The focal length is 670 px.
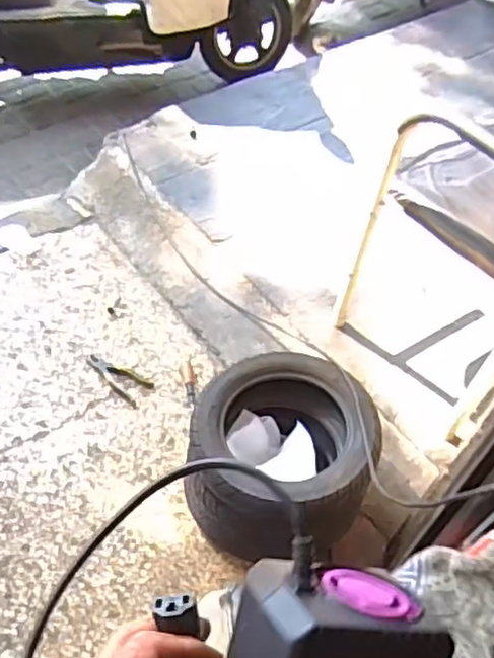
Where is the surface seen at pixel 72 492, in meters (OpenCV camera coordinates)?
(-0.387, 0.362, 1.431)

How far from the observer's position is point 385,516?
4.781 ft

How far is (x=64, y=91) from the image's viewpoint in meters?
2.644

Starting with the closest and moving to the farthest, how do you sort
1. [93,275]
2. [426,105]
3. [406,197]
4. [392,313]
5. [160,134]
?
[406,197] → [392,313] → [93,275] → [160,134] → [426,105]

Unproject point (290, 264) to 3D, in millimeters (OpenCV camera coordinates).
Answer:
(110, -161, 1782)

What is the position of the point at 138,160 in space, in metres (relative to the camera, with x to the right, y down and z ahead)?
(-0.319, -0.482, 2.012)

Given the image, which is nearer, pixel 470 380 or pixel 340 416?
pixel 340 416

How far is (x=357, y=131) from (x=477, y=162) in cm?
76.5

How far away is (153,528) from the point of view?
1.402 m

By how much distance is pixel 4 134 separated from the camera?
251.7 centimetres

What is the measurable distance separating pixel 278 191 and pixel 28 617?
4.254 ft

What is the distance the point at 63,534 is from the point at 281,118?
1503mm

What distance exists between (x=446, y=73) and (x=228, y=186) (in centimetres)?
99.1

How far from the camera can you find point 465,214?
1.457 m

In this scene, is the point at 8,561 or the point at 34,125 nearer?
the point at 8,561

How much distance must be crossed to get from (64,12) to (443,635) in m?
2.574

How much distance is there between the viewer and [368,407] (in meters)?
1.346

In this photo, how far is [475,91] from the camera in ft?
7.921

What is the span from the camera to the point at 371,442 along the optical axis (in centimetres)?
129.8

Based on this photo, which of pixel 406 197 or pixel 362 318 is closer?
pixel 406 197

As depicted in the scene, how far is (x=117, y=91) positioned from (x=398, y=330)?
63.68 inches

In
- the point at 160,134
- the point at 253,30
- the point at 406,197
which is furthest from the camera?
the point at 253,30

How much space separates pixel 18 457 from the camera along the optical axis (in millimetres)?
1469
